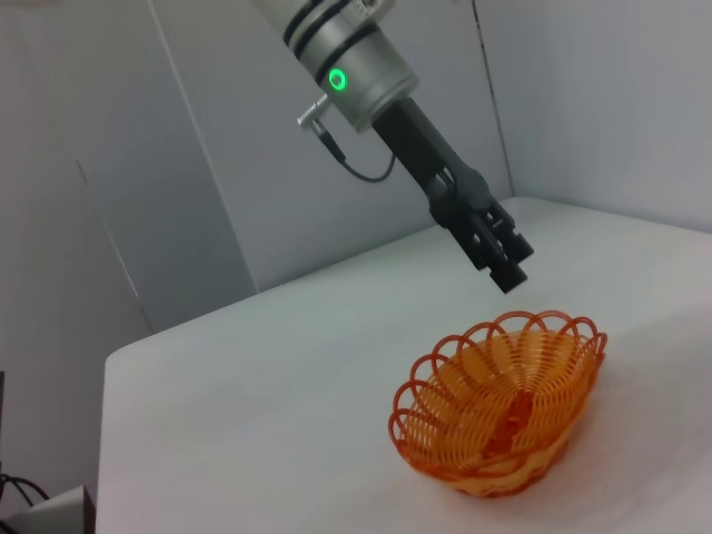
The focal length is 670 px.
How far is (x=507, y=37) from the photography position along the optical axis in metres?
0.847

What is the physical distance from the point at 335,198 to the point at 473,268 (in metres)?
0.259

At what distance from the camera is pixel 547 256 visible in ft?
2.312

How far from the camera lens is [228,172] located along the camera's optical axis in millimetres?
857

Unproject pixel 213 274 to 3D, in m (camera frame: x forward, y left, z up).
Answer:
(1.242, 0.275, -0.010)

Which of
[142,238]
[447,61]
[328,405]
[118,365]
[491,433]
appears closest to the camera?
[491,433]

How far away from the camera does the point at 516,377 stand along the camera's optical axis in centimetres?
46.7

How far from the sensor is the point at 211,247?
122.7cm

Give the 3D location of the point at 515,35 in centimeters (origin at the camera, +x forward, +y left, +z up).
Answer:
(83.1, -18.8, 28.6)

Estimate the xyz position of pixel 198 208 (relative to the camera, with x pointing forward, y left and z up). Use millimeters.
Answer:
(1200, 291, 107)

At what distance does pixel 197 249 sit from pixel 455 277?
637mm

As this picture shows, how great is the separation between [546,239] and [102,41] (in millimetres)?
775

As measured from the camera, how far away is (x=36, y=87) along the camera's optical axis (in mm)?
1100

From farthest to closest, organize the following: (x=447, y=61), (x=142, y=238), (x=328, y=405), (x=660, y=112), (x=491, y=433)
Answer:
(x=142, y=238), (x=447, y=61), (x=660, y=112), (x=328, y=405), (x=491, y=433)

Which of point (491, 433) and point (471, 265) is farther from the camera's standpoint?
point (471, 265)

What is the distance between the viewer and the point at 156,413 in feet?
2.029

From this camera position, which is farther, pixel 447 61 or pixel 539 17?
pixel 447 61

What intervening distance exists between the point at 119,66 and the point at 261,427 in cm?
78.8

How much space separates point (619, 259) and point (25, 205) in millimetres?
966

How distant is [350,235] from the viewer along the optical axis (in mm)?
933

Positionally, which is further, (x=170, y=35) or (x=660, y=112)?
(x=170, y=35)

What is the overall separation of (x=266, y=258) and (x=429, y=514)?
563 millimetres

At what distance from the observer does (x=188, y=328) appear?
816 mm
